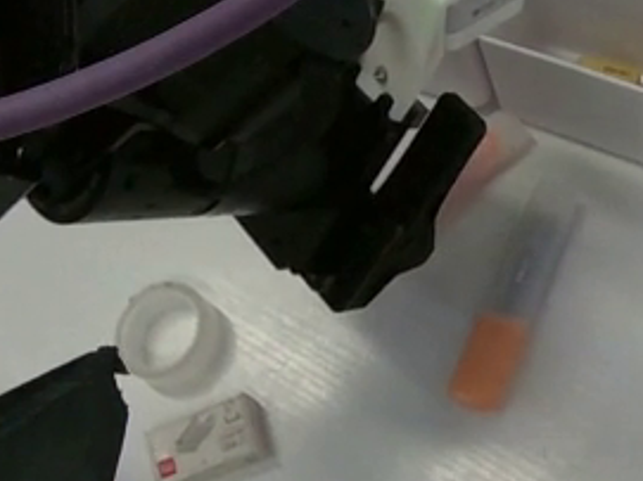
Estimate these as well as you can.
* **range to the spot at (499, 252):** 45.2 centimetres
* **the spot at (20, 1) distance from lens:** 27.8 centimetres
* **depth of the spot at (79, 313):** 51.4 centimetres
